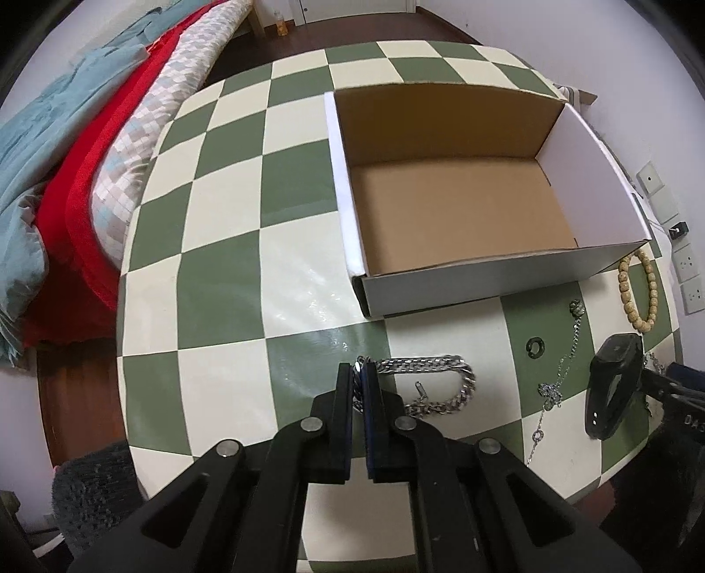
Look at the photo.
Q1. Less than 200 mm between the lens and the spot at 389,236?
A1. yes

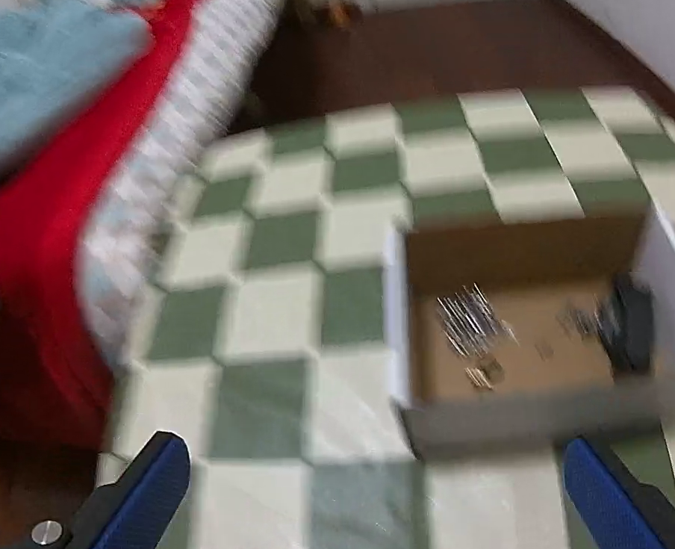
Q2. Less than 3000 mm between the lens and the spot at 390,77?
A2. yes

